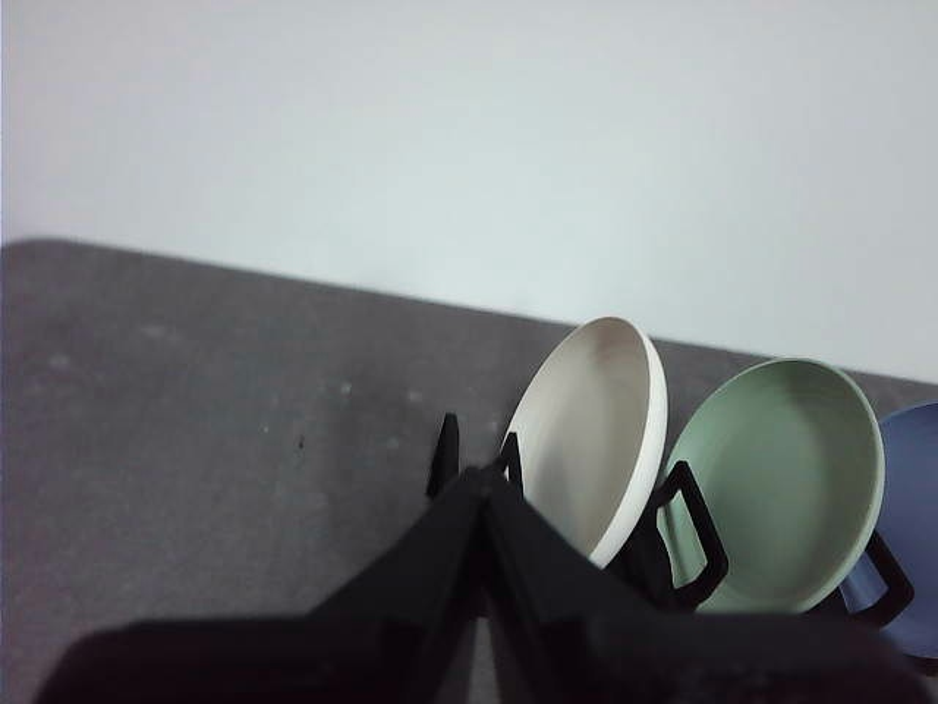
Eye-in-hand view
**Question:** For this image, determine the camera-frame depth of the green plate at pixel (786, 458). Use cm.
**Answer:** 48.9

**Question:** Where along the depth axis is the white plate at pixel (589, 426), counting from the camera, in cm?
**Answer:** 48.5

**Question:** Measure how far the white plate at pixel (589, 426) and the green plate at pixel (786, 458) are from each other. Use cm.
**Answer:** 14.6

